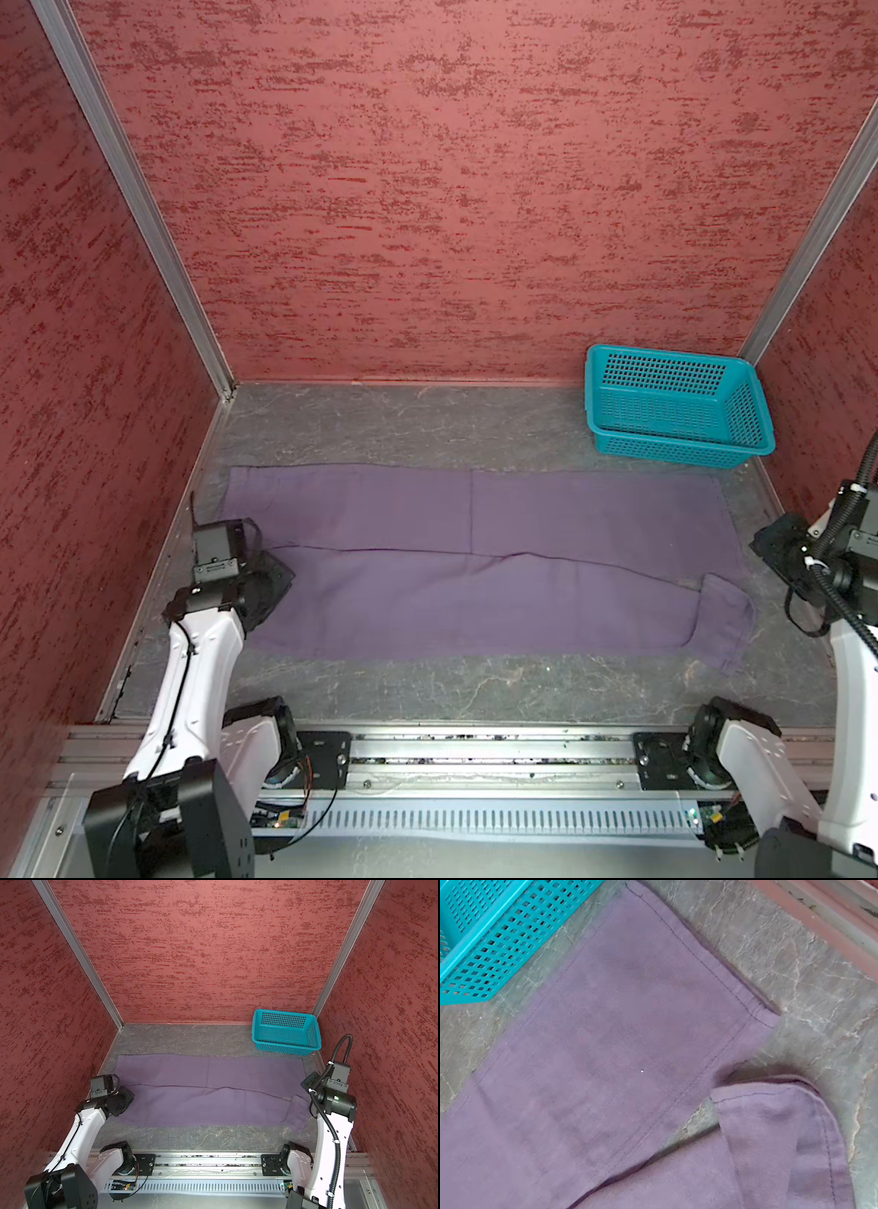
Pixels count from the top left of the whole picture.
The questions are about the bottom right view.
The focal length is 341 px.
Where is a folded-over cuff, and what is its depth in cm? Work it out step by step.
Pixel: (787, 1147)
Opposite edges: (739, 1191), (847, 1163)
Apparent size = √((847 − 739)² + (1191 − 1163)²) = 112 px
Real size ≈ 9.0 cm
Distance = focal length × real size ÷ apparent size = 341 × 9.0 ÷ 112 = 27.4 cm
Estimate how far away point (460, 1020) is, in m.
0.452
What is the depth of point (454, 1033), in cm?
45.4
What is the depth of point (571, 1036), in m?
0.383
